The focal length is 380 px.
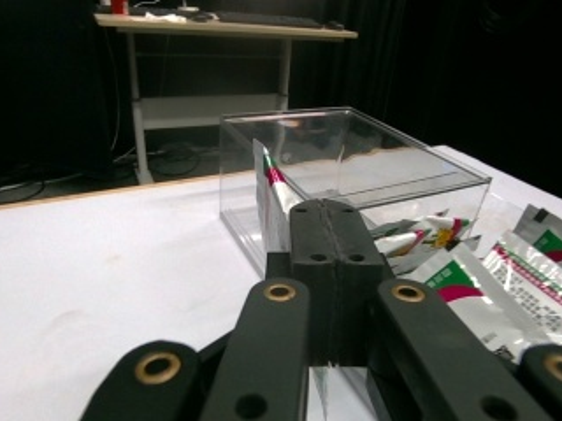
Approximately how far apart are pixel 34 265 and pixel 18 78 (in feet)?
4.388

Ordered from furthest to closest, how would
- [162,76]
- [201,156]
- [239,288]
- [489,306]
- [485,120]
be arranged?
[201,156], [162,76], [485,120], [239,288], [489,306]

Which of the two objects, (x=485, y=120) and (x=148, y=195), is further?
(x=485, y=120)

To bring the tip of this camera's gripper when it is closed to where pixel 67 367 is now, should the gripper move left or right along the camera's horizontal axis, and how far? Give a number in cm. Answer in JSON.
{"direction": "left", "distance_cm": 14.8}

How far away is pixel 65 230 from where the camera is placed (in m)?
0.364

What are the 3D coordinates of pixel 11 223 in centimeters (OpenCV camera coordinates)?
(-26.1, 1.3, 36.5)

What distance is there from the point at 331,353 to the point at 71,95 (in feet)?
5.067

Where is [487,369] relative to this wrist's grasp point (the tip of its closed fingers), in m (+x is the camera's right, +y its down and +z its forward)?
(0.018, 0.015, -0.060)

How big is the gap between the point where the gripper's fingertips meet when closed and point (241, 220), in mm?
244

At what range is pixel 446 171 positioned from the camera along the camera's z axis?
31.4 cm

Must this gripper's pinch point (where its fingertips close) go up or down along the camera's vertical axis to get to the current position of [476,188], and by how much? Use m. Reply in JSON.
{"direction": "up", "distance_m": 0.023}

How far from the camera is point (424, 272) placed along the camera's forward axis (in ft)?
0.657

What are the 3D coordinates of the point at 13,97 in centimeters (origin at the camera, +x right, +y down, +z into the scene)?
(-97.0, -41.1, 136.5)

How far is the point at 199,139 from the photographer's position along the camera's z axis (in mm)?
2121

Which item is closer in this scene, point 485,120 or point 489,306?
point 489,306

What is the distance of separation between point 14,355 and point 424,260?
28.2cm

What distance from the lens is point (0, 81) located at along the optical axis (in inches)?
52.55

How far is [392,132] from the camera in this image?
36.3 centimetres

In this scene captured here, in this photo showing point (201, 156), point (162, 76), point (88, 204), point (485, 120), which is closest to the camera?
point (88, 204)

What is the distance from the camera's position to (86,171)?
1527 mm

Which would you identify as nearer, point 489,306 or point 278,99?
point 489,306

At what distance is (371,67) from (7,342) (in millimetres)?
2202

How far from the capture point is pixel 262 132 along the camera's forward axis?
1.200 ft

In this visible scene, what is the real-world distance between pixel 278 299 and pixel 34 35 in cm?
155.1

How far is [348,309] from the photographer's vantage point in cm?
8.0

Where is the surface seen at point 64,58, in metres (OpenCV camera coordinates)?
(-0.736, -0.516, 1.280)

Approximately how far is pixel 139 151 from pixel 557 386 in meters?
1.782
